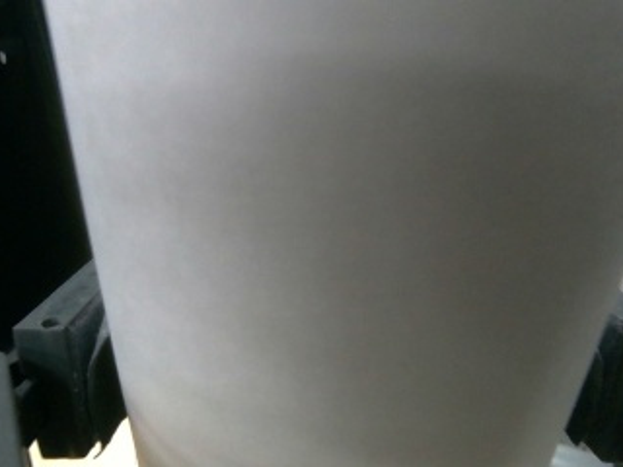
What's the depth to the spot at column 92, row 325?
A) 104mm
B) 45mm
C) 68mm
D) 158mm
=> C) 68mm
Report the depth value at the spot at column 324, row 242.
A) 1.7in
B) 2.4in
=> A) 1.7in
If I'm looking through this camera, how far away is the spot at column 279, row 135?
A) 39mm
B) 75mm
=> A) 39mm
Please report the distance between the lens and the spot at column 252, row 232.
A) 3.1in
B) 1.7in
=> B) 1.7in
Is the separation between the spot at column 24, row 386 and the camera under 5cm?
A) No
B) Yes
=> A) No
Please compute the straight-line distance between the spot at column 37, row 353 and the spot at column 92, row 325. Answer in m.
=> 0.009m
